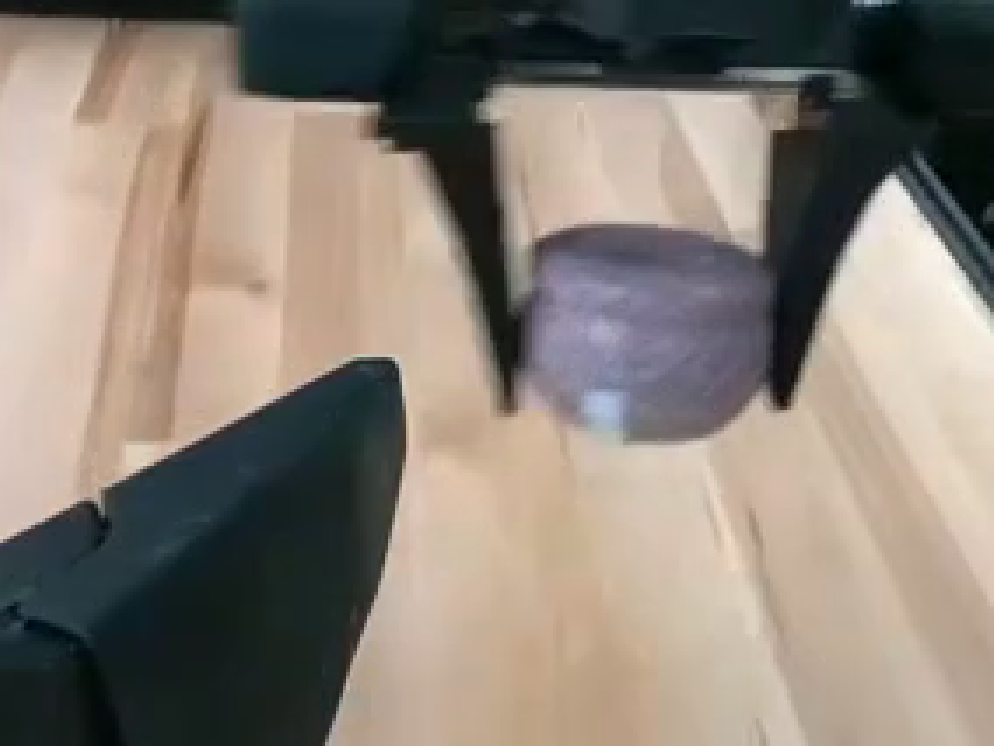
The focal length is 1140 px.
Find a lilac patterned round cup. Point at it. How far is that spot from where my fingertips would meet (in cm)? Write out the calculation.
Where the fingertips would meet: pixel (773, 409), depth ≈ 11.0 cm
Lilac patterned round cup: pixel (652, 299), depth ≈ 25.4 cm
Forward = object depth - fingertip depth = 25.4 - 11.0 = 14.4 cm
Right of the fingertips ≈ -1.4 cm
Down from the fingertips ≈ 0.1 cm
Total distance = sqrt(forward^2 + right^2 + down^2) = sqrt(14.4^2 + (-1.4)^2 + 0.1^2) = 14.5 cm
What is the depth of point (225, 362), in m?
0.369
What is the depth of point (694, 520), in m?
0.347
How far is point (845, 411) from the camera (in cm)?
39.7
